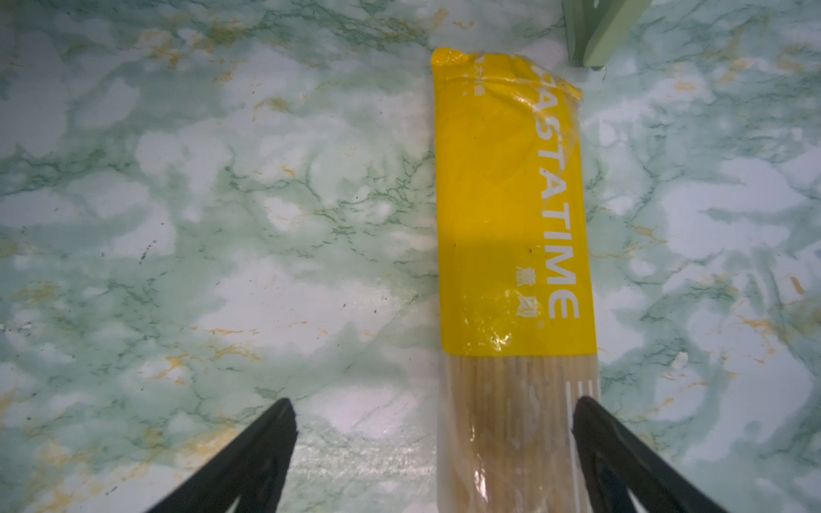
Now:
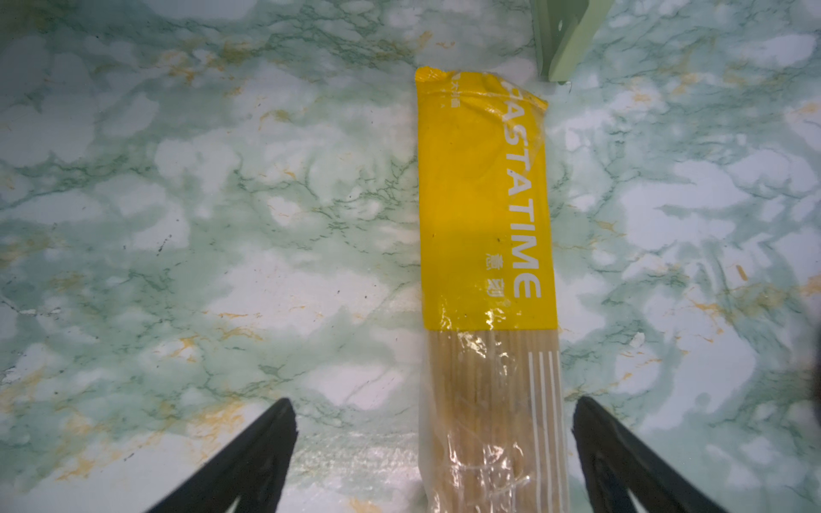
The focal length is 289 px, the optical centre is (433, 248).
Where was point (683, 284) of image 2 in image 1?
[731, 297]
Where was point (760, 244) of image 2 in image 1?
[816, 253]
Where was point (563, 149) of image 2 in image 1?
[597, 145]
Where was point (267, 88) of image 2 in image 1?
[262, 73]
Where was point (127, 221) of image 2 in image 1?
[106, 224]
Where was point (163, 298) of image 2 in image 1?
[147, 312]
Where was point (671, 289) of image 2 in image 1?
[718, 304]
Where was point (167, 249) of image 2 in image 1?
[151, 256]
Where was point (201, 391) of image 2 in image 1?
[191, 417]
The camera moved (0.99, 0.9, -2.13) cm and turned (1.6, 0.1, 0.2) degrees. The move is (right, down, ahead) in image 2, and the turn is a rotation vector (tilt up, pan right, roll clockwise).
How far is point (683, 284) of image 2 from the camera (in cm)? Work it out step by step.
Same point in image 1: (731, 297)
Lens distortion: small
Without the rotation = (731, 297) rotated by (-1.6, -0.1, -0.2) degrees = (732, 304)
Disparity in x = 732 − 683 = 49 px
Pixels from centre = 732 − 433 = 299 px
Depth = (focal length × move right − pixels from centre × move ahead) ÷ disparity = (289 × 0.99 − 299 × (-2.13)) ÷ 49 = (286.11 − (-636.87)) ÷ 49 = 922.98 ÷ 49 = 18.8 cm
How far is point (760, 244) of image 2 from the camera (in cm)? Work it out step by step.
Same point in image 1: (816, 253)
Lens distortion: small
Without the rotation = (816, 253) rotated by (-1.6, -0.1, -0.2) degrees = (815, 260)
Disparity in x = 815 − 760 = 55 px
Pixels from centre = 815 − 433 = 382 px
Depth = (focal length × move right − pixels from centre × move ahead) ÷ disparity = (289 × 0.99 − 382 × (-2.13)) ÷ 55 = (286.11 − (-813.66)) ÷ 55 = 1099.77 ÷ 55 = 20.0 cm
